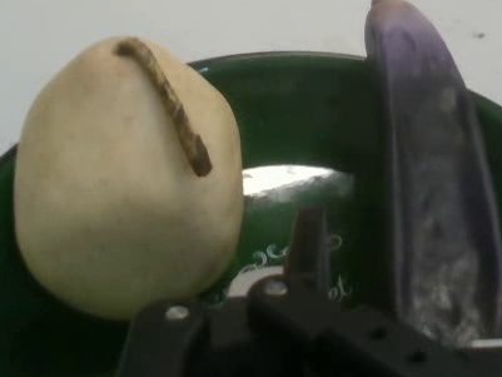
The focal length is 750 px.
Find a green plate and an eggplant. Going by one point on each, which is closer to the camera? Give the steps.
Green plate: pixel (307, 109), depth ≈ 31.2 cm
Eggplant: pixel (448, 282), depth ≈ 21.5 cm
Comparison: 21.5 < 31.2
Answer: eggplant
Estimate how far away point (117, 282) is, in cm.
21.8
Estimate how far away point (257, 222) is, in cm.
28.3
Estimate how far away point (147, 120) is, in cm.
20.9
